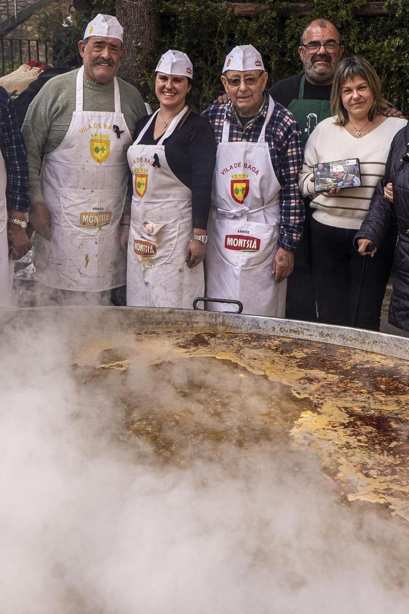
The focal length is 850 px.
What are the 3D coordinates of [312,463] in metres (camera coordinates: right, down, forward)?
(0.28, 0.41, 2.20)

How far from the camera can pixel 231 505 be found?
1.97 meters

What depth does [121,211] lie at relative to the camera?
4025mm

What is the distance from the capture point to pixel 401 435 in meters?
2.34

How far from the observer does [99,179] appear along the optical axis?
12.8ft

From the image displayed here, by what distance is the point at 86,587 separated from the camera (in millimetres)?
1654

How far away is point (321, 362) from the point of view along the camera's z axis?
2.83 metres

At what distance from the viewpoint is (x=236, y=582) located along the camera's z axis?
66.2 inches

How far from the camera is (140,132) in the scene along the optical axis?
3.89 m

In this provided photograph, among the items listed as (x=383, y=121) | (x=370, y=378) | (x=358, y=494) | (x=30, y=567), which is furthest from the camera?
(x=383, y=121)

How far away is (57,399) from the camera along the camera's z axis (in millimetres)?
2471

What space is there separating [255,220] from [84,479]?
2.09m

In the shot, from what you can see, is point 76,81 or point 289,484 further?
point 76,81

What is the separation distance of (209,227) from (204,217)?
6.4 inches

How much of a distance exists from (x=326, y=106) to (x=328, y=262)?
2.54 ft

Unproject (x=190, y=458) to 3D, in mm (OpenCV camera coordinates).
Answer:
(-36, 394, 2199)

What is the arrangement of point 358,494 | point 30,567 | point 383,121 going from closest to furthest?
point 30,567, point 358,494, point 383,121

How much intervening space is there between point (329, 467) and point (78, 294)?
86.6 inches

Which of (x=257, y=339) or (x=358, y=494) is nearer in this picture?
(x=358, y=494)

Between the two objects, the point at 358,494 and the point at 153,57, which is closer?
the point at 358,494

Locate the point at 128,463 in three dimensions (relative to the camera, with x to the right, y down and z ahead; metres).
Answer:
(-0.19, 0.40, 2.14)

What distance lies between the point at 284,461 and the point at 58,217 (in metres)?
2.12

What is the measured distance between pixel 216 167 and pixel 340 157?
55 centimetres
